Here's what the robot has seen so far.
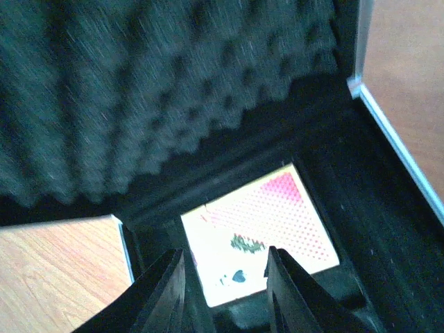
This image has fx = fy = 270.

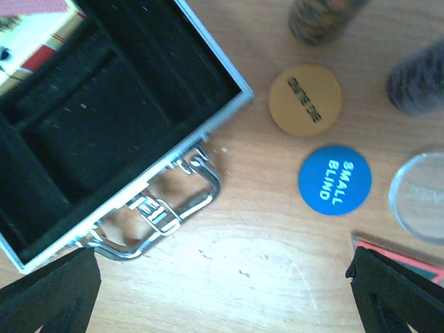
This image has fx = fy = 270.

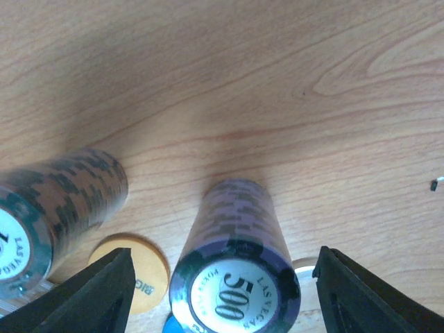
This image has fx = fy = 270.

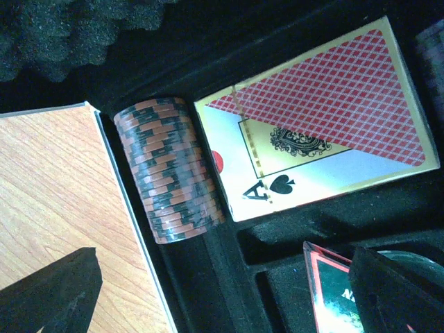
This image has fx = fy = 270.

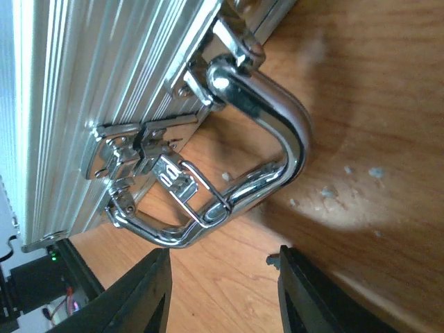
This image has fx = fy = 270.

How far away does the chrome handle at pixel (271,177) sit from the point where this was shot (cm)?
8.2
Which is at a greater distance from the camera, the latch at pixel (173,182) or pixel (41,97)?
latch at pixel (173,182)
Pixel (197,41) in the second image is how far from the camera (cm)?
17.2
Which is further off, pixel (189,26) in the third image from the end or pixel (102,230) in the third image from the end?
pixel (102,230) in the third image from the end
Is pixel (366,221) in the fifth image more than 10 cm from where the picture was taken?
nope
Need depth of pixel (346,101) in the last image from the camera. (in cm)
7.2
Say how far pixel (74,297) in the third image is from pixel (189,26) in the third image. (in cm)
12.1
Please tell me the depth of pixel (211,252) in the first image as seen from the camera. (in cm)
19.0
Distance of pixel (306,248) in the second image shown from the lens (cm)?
19.9
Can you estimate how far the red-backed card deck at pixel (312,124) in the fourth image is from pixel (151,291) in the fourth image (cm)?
16.0
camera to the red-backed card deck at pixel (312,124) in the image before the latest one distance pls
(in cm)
11.9
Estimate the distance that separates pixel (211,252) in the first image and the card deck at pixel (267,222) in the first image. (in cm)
4.6
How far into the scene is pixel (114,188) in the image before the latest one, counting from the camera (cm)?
19.5
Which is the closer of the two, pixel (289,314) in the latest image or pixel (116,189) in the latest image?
pixel (289,314) in the latest image
